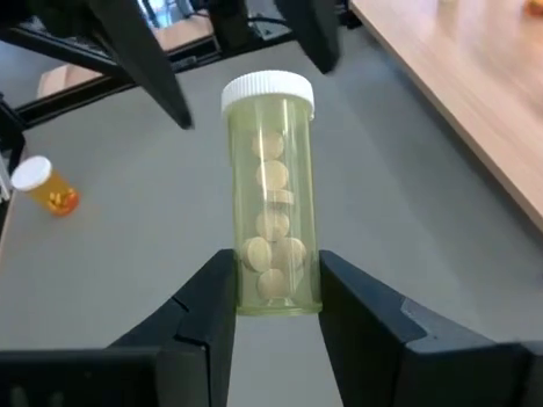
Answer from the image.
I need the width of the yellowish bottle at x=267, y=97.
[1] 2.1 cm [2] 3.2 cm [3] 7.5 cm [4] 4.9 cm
1

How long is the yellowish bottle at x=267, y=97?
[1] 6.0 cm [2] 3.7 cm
1

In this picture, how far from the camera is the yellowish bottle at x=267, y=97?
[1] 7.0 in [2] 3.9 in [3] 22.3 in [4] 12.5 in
2

